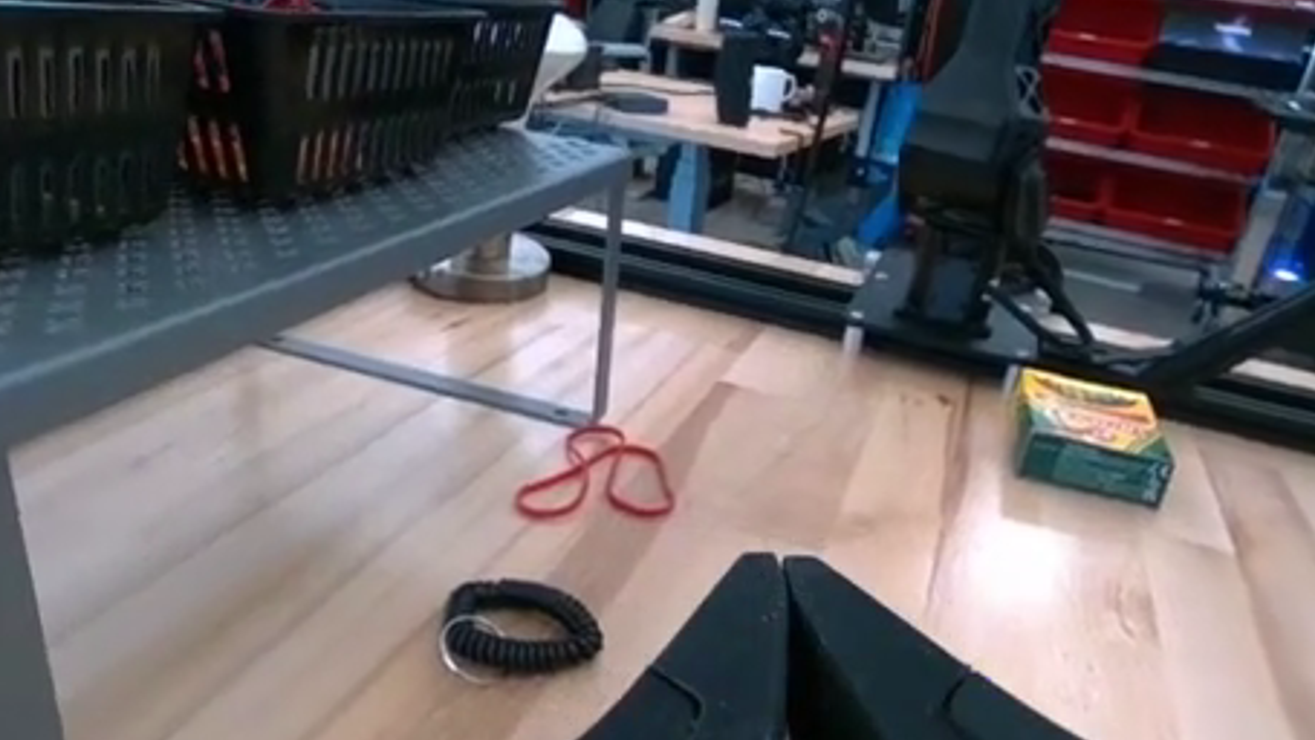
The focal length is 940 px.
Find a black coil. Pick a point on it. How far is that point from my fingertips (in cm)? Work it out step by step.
Where the fingertips would meet: at (785, 605), depth: about 11.0 cm
Black coil: at (475, 646), depth: about 30.5 cm
Forward = object depth - fingertip depth = 30.5 - 11.0 = 19.5 cm
Right of the fingertips: about -8.3 cm
Down from the fingertips: about 4.7 cm
Total distance = sqrt(forward^2 + right^2 + down^2) = sqrt(19.5^2 + (-8.3)^2 + 4.7^2) = 21.7 cm
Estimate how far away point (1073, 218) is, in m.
3.925
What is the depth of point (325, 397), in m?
0.466
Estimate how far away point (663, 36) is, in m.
3.278
